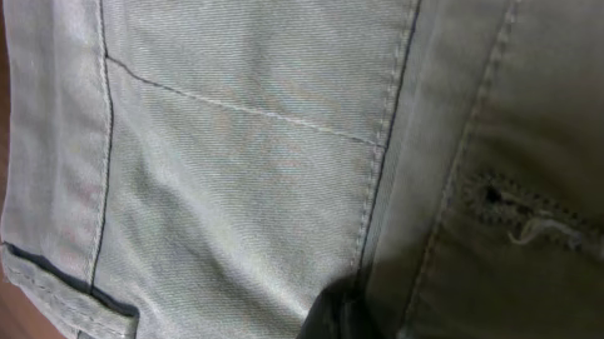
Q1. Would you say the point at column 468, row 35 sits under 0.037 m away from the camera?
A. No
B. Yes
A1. A

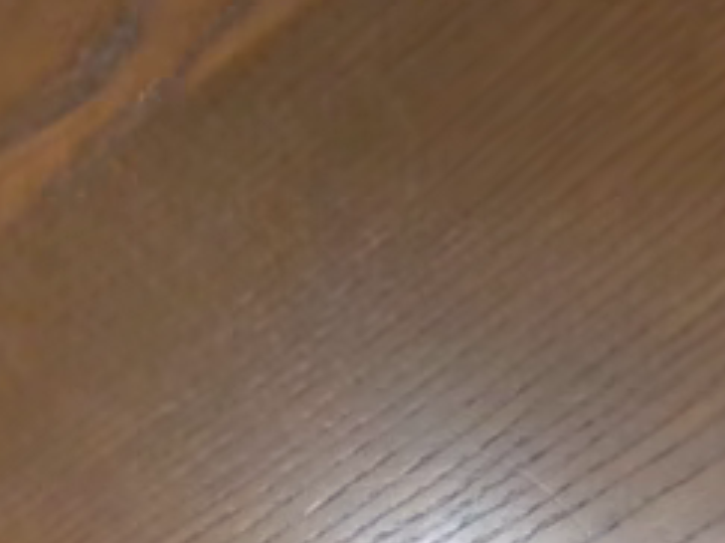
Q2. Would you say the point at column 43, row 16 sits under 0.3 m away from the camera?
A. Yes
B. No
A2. A

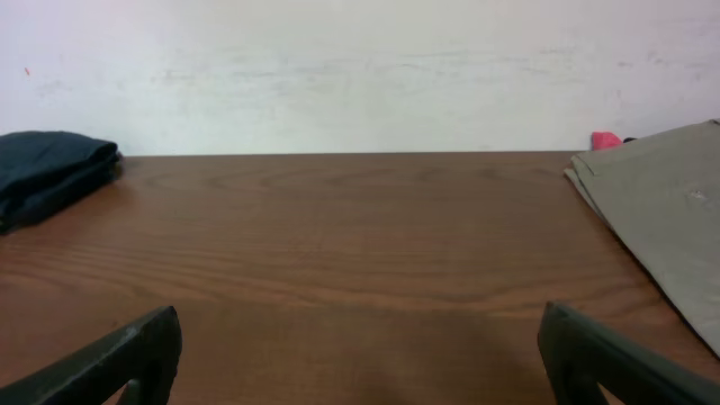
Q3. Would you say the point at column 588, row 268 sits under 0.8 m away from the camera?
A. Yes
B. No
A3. A

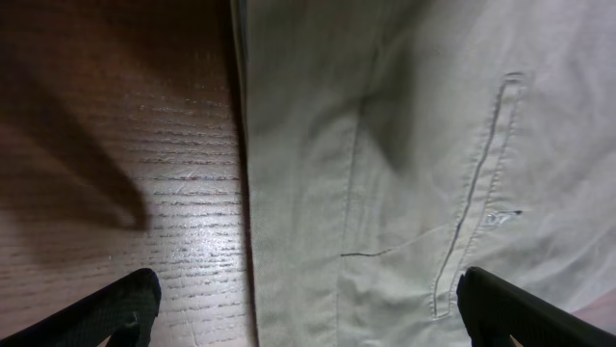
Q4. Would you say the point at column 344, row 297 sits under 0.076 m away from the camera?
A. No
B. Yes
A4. A

